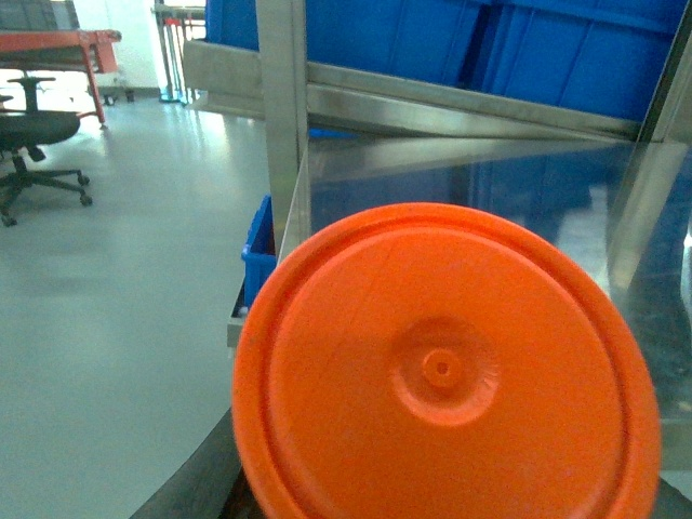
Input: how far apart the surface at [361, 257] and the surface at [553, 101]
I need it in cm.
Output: about 83.0 cm
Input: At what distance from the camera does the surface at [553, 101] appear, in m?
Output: about 0.761 m
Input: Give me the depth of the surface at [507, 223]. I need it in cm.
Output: about 6.7 cm
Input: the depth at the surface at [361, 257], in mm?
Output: about 68 mm
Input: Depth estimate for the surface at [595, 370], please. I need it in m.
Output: about 0.065 m
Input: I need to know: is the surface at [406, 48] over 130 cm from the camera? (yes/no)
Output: no
